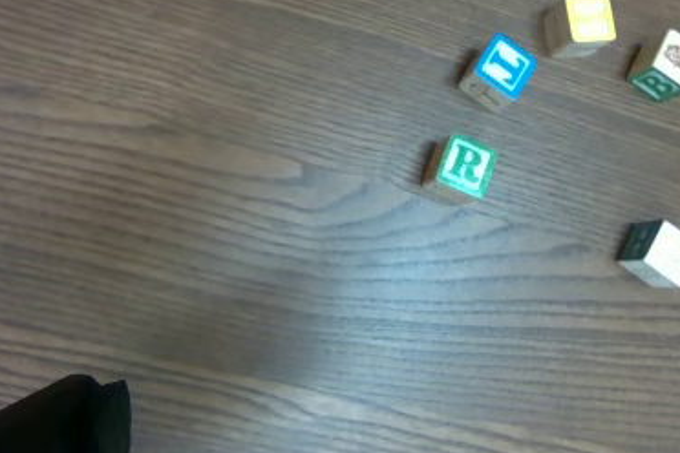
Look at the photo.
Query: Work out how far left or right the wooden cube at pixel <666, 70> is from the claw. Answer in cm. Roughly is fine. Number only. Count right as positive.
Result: +17
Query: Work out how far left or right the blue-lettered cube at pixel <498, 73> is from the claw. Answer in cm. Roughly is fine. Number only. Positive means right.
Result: +6
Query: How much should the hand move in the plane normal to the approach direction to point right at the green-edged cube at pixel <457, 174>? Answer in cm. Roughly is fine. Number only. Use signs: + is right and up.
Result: +4, -6
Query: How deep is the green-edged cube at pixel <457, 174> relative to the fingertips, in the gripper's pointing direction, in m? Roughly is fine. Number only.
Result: 0.24
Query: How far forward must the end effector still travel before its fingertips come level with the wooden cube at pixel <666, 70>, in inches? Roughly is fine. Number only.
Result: 12
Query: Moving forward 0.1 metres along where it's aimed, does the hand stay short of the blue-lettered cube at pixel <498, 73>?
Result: Yes
